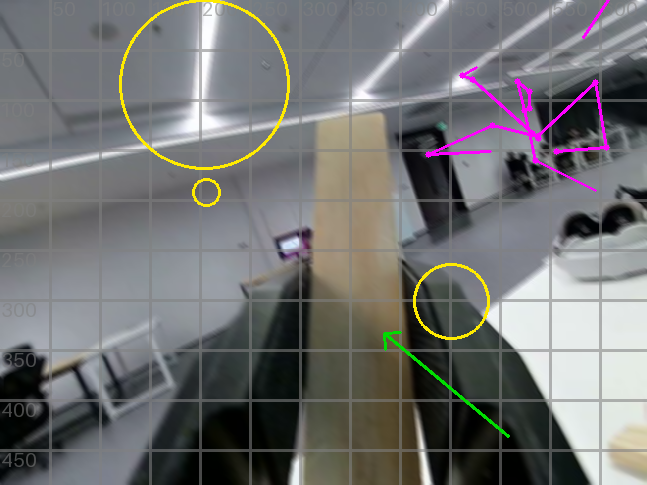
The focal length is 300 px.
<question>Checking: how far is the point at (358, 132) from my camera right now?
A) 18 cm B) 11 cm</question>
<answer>B)</answer>
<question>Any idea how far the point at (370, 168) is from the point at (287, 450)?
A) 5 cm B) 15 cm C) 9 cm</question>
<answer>C)</answer>
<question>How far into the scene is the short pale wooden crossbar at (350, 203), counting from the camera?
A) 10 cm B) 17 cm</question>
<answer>A)</answer>
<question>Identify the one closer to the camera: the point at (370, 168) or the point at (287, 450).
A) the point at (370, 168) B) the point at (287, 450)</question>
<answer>B)</answer>
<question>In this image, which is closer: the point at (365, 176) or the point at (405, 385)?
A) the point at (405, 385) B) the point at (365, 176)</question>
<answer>A)</answer>
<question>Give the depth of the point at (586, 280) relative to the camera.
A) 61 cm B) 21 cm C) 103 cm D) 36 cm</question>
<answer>A)</answer>
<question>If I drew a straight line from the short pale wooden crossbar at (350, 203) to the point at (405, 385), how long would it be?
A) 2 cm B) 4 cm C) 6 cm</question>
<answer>C)</answer>
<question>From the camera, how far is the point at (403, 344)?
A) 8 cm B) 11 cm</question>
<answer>A)</answer>
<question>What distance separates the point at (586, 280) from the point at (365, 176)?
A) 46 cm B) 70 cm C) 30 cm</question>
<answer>B)</answer>
